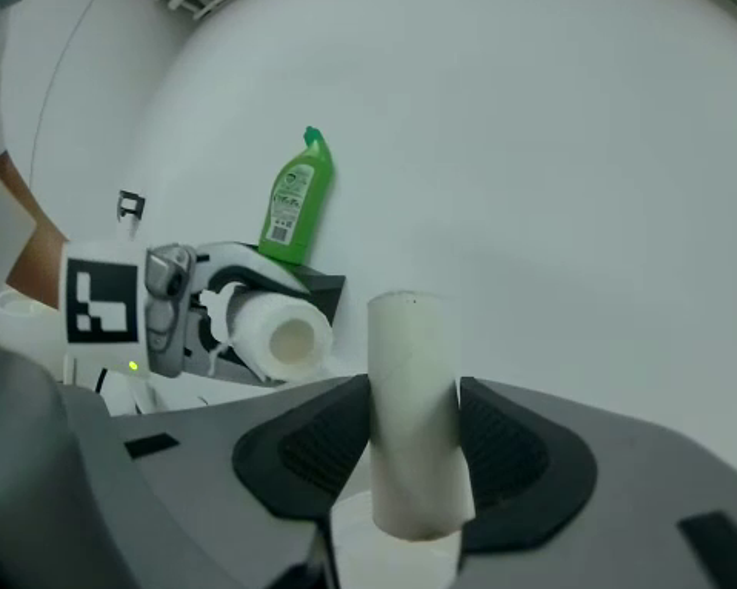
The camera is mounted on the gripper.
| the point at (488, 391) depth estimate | 8.9 cm |
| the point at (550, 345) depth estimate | 24.2 cm |
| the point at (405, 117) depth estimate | 30.7 cm |
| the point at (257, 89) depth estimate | 47.4 cm |
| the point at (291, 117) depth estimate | 41.3 cm |
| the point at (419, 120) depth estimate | 29.7 cm |
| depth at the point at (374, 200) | 33.6 cm |
